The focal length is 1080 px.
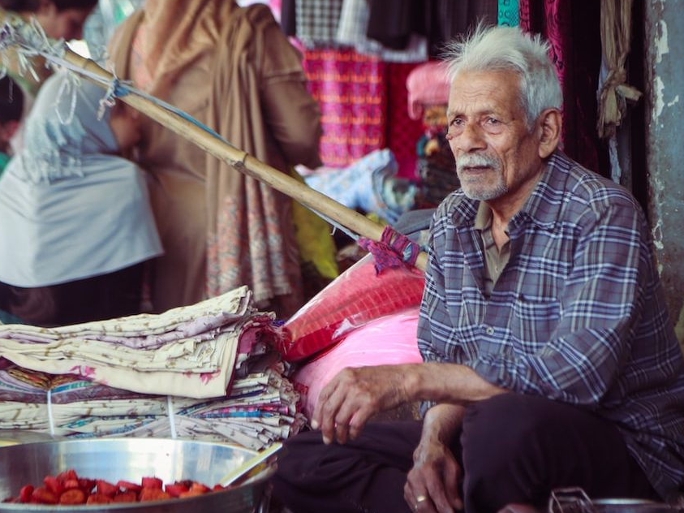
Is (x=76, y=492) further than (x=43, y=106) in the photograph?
No

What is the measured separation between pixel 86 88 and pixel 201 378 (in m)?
2.11

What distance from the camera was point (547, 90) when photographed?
8.31 feet

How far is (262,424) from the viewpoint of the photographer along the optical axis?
9.74 ft

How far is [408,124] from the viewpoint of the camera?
7699mm

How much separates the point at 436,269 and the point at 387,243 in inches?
28.3

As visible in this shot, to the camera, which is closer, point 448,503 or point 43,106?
point 448,503

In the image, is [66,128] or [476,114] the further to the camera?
[66,128]

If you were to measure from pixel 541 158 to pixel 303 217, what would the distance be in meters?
2.56

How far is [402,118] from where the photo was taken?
302 inches

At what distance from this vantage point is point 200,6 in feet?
16.0

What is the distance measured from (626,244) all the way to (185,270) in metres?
3.00

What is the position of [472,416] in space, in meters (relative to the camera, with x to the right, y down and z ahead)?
(0.26, 0.32, 2.18)

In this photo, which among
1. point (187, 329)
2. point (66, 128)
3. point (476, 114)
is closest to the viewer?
point (476, 114)

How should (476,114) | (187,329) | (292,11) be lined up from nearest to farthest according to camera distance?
(476,114), (187,329), (292,11)

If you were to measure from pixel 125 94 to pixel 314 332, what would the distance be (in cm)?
101

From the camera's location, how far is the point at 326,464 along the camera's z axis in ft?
8.57

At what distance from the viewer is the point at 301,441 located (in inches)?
106

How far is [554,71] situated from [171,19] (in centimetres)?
269

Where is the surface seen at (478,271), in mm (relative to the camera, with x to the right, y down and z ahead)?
(319, 35, 2529)

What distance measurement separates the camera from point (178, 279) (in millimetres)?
4955

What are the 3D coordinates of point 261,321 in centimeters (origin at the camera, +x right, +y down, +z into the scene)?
(-23, 18, 306)

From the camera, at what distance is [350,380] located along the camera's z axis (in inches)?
85.0
